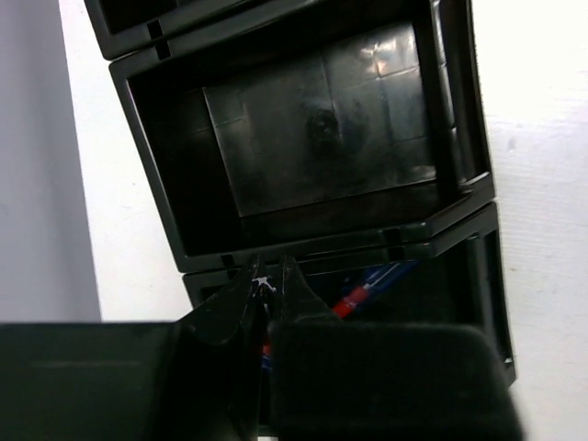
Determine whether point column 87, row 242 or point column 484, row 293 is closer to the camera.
point column 484, row 293
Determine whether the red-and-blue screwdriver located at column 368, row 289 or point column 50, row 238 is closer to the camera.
the red-and-blue screwdriver located at column 368, row 289
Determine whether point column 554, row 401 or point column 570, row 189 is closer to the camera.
point column 570, row 189
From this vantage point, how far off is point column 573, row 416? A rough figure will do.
25 centimeters
